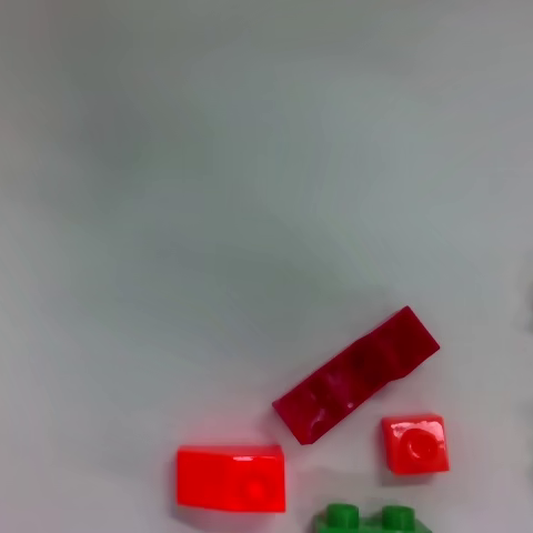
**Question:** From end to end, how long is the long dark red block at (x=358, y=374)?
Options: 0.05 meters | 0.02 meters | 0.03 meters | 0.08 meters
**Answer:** 0.05 meters

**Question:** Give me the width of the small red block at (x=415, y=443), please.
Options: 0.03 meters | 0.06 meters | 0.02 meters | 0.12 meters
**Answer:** 0.02 meters

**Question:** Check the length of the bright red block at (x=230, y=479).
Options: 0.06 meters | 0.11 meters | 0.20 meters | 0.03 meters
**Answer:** 0.03 meters

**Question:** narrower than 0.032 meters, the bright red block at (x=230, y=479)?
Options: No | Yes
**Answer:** Yes

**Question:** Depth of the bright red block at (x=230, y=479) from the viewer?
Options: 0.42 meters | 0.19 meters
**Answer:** 0.19 meters

